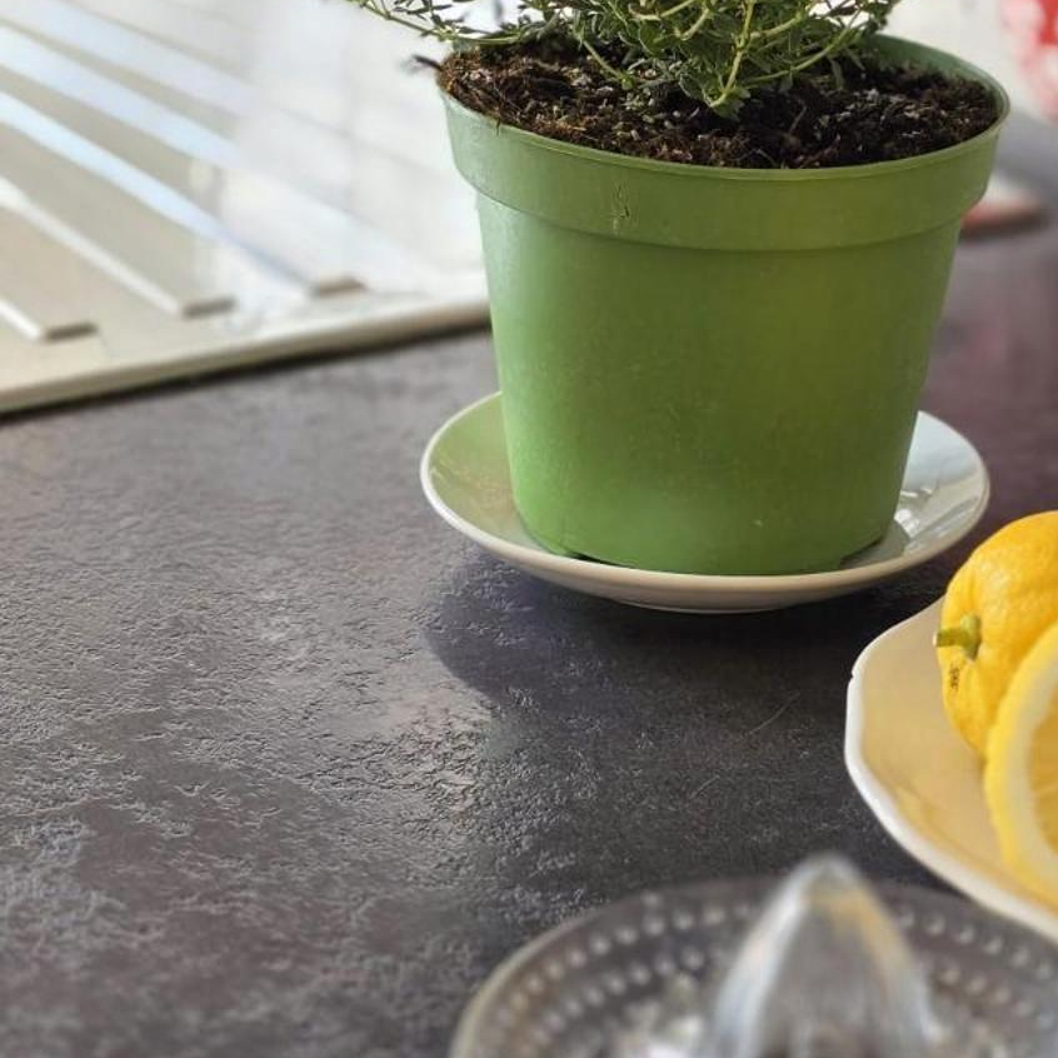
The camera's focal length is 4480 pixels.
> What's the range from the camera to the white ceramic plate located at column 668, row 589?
Its depth is about 108.6 centimeters.
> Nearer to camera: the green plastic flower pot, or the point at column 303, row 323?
The closer one is the green plastic flower pot.
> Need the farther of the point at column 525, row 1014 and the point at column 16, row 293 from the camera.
The farther one is the point at column 16, row 293.
